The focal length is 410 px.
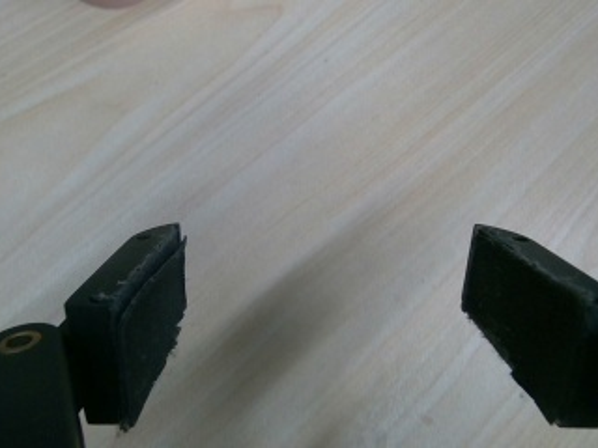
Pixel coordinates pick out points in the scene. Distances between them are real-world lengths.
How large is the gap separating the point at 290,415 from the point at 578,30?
21.4cm

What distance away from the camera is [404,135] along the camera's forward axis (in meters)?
0.168

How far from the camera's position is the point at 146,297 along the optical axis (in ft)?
0.241

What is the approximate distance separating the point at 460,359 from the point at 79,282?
0.455 feet

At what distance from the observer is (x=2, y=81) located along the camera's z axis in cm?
15.3

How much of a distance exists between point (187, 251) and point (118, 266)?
0.240 ft

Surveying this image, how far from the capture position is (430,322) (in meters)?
0.150

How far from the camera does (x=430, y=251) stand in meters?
0.157

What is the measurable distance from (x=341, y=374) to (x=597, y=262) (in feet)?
0.372

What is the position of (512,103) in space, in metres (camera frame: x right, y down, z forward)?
(0.093, -0.053, 0.178)

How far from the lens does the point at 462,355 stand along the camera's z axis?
149mm

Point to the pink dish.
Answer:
(118,2)

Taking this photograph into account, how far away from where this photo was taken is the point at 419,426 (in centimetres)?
14.1

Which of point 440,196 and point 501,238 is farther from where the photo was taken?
point 440,196

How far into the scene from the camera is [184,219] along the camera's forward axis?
0.488 ft

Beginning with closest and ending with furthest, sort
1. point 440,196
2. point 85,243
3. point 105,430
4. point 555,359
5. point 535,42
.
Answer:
point 555,359, point 105,430, point 85,243, point 440,196, point 535,42

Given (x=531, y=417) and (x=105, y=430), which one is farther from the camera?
(x=531, y=417)

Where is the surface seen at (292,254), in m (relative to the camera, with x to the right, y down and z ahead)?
(-0.003, 0.011, 0.150)
